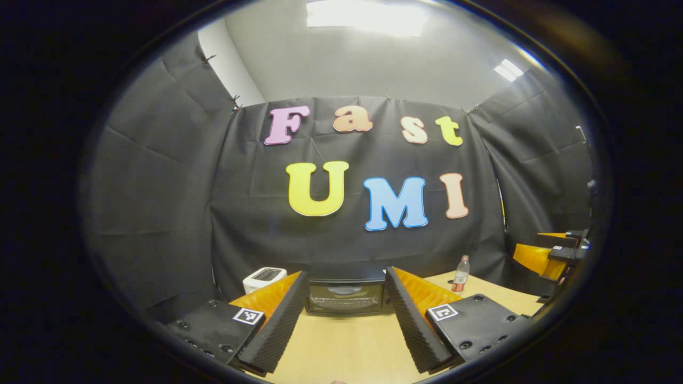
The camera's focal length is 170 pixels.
The actual distance between the spot at pixel 327,247 and the spot at pixel 382,73 is close to 247 centimeters.
When the spot at pixel 302,143 and the spot at pixel 327,247 are compared by distance to the camera, the closer is the spot at pixel 327,247.
Of the spot at pixel 367,117 and the spot at pixel 311,316, the one in front from the camera's view is the spot at pixel 311,316.
Of the spot at pixel 382,73 and the spot at pixel 231,231, the one nearer the lens is the spot at pixel 231,231.
The z-distance from the camera to the spot at pixel 426,220 is 89 centimeters.
